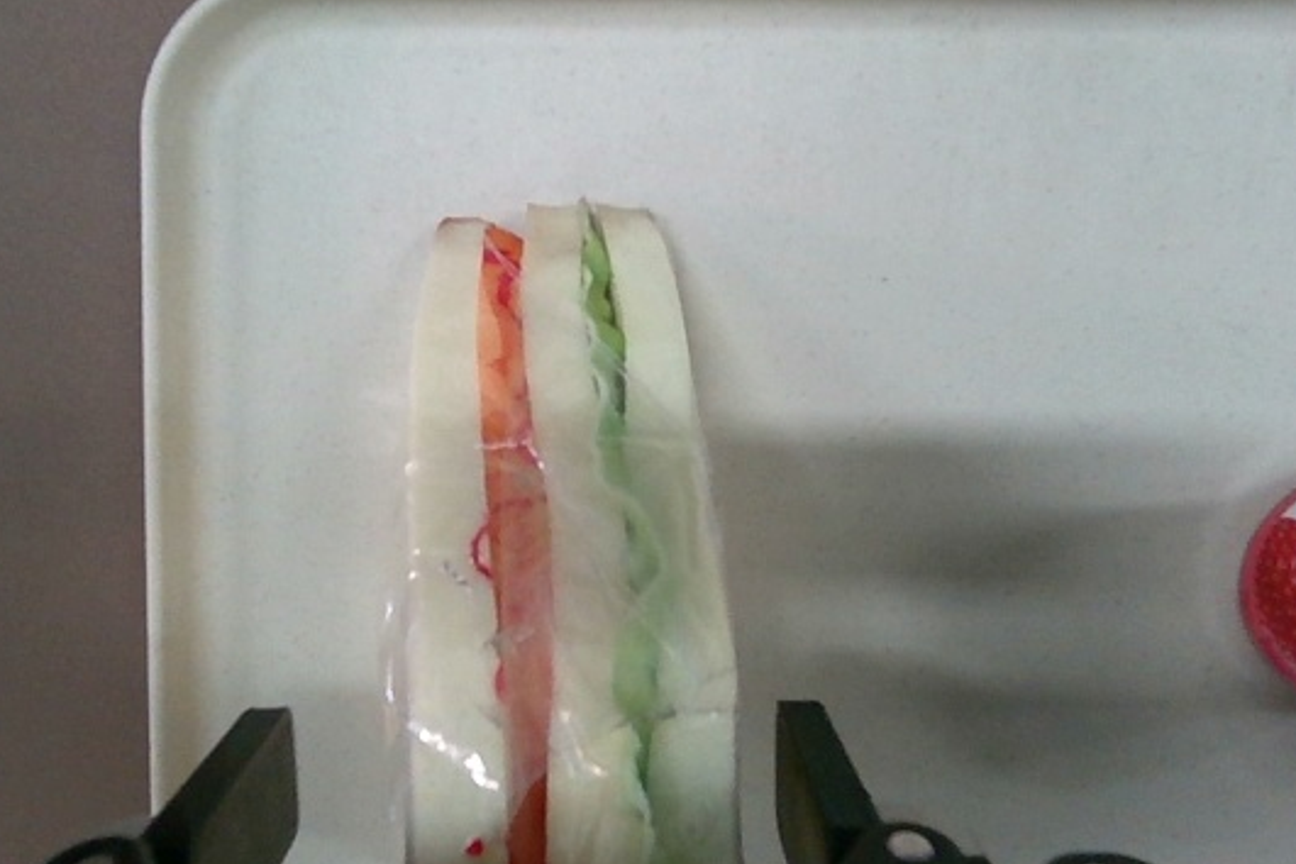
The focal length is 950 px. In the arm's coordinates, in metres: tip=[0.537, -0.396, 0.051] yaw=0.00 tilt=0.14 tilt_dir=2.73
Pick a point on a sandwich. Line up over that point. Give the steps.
Sandwich: at (572, 662)
Going straight down, the gripper lands at: (527, 685)
Error right in the picture ≈ 0.011 m
Error up in the picture ≈ 0.015 m
Picture right, in the arm's axes = (cos(yaw), sin(yaw)) = (cos(0.00), sin(0.00)) = (1.000, 0.000)
Picture up, in the arm's axes = (-sin(yaw), cos(yaw)) = (0.000, 1.000)
Move = error right × picture right + error up × picture up = 0.011 × (1.000, 0.000) + 0.015 × (0.000, 1.000) = (0.011, 0.015) m
Goal = tip + move = (0.537, -0.396) + (0.011, 0.015) = (0.548, -0.381) m
Distance to move = √(0.011² + 0.015²) = 0.019 m
Lined up before moving (within 0.02 m)? 0.019 < 0.02, so yes
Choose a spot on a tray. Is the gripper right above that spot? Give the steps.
Tray: at (1021, 228)
Going straight down, the gripper lands at: (527, 685)
Error right in the picture ≈ 0.093 m
Error up in the picture ≈ 0.080 m
Picture right, in the arm's axes = (cos(yaw), sin(yaw)) = (cos(0.00), sin(0.00)) = (1.000, 0.000)
Picture up, in the arm's axes = (-sin(yaw), cos(yaw)) = (0.000, 1.000)
Move = error right × picture right + error up × picture up = 0.093 × (1.000, 0.000) + 0.080 × (0.000, 1.000) = (0.093, 0.080) m
Goal = tip + move = (0.537, -0.396) + (0.093, 0.080) = (0.630, -0.316) m
Distance to move = √(0.093² + 0.080²) = 0.123 m
Lined up (within 0.02 m)? 0.123 ≥ 0.02, so no
